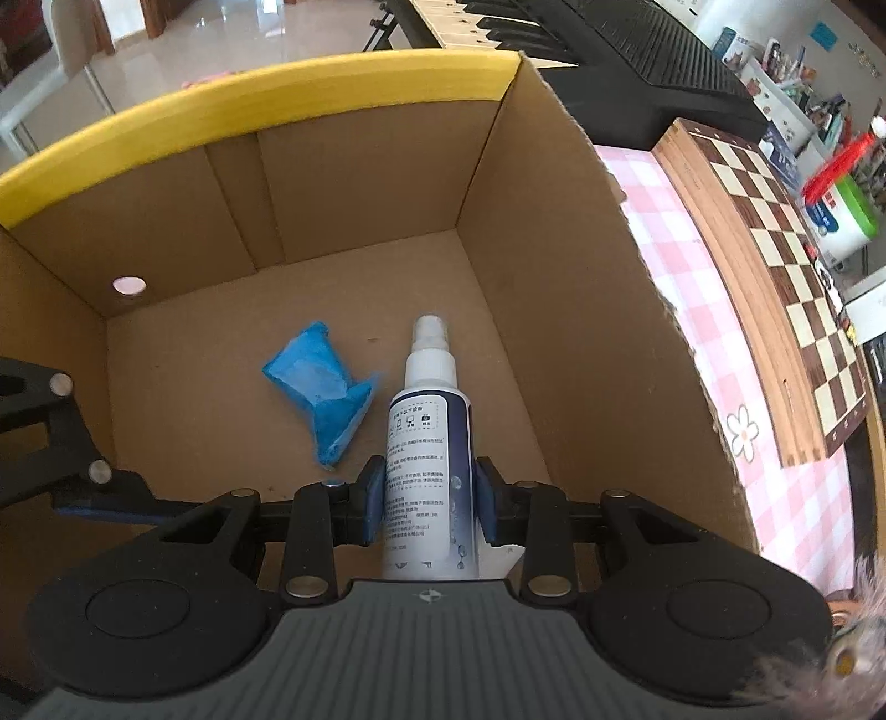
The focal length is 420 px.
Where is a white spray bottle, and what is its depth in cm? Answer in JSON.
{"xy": [429, 483], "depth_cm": 11.8}
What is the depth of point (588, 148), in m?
0.106
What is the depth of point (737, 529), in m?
0.080
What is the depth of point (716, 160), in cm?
24.0
